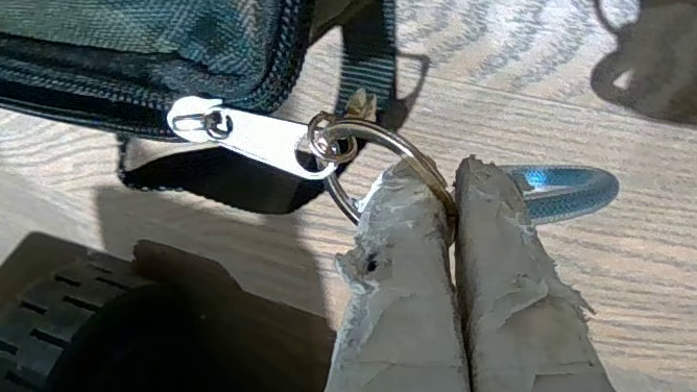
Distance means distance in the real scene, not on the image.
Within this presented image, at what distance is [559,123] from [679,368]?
137 millimetres

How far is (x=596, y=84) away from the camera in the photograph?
256mm

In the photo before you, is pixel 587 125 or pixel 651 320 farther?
pixel 651 320

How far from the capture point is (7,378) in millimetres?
364

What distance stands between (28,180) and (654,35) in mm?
406

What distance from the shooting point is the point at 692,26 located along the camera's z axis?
0.230m

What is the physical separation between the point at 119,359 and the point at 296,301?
105 millimetres

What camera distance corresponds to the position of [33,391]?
355 millimetres

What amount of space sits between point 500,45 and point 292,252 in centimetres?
17.7

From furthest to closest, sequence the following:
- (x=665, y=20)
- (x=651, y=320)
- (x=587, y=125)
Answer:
(x=651, y=320) > (x=587, y=125) > (x=665, y=20)

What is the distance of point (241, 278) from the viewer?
420mm

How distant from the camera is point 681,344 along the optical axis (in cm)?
29.9

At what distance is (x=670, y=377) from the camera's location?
0.312 m

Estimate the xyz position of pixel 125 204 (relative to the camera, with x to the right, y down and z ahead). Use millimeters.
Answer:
(-141, 6, 436)

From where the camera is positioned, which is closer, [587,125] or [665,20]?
[665,20]

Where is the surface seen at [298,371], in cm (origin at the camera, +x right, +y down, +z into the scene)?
(-3.2, 11.6, 44.2)

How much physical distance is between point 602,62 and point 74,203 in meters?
0.355

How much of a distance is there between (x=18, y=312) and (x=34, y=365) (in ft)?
0.127

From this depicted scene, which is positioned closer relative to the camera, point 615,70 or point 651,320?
point 615,70

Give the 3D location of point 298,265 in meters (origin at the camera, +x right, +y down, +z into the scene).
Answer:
(-0.028, 0.040, 0.390)

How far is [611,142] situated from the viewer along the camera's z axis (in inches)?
10.41

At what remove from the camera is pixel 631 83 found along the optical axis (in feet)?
0.819

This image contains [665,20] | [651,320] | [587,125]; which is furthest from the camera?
[651,320]
